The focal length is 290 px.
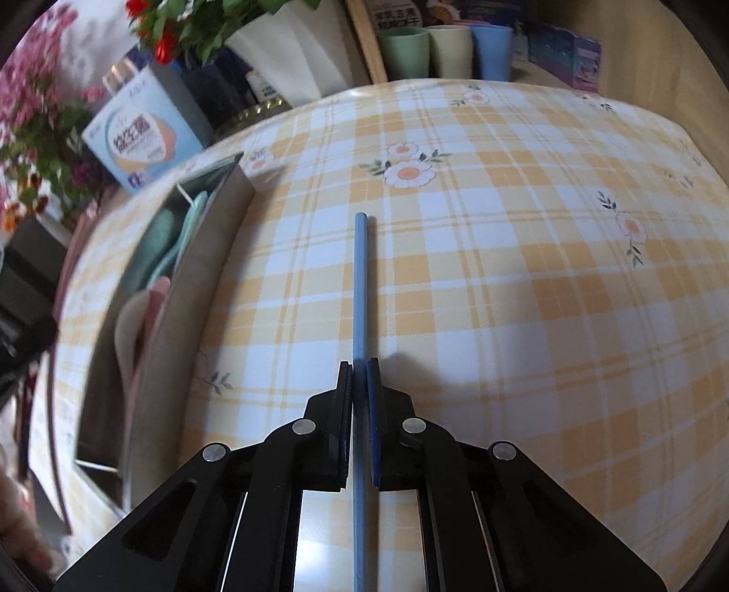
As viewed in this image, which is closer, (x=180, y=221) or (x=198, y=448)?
(x=198, y=448)

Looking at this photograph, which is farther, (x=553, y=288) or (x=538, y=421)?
(x=553, y=288)

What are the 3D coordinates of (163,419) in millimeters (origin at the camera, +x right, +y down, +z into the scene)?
(-115, 70, 123)

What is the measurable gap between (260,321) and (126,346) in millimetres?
110

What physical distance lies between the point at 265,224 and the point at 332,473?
194 millimetres

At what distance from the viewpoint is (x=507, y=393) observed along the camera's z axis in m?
0.111

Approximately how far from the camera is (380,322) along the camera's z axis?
144 millimetres

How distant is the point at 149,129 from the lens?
0.371 m

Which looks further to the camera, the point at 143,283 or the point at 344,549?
the point at 143,283

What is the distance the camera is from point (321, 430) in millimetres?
77

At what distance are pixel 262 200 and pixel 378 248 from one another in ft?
0.422

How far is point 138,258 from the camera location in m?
0.189

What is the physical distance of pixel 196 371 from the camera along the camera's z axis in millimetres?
157

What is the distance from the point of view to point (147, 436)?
10.9 cm

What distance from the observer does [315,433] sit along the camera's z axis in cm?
7.4

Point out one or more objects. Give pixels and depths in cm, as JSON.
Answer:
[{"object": "checked tablecloth", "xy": [502, 296], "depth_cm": 13.5}, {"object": "blue chopstick", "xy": [361, 282], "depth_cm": 15.4}]

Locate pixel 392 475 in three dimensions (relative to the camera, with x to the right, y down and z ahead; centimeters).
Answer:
(0.7, 4.6, 6.3)

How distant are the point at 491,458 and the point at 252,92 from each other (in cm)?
73.7
